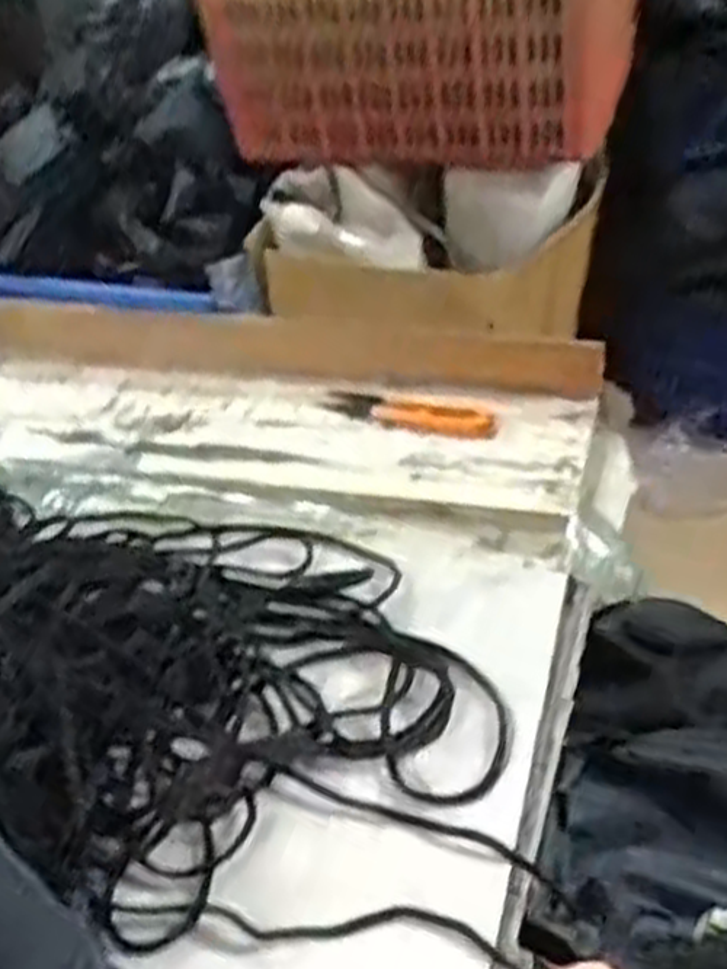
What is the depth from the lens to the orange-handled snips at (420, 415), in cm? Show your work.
Edge pixels: (323, 403), (497, 427)
Physical span across the view ≈ 9.5 cm
Span in pixels = √((497 − 323)² + (427 − 403)²) = 176 px
Focal length ≈ 1160 px
Distance = focal length × physical span ÷ span in pixels = 1160 × 9.5 ÷ 176 = 62.6 cm
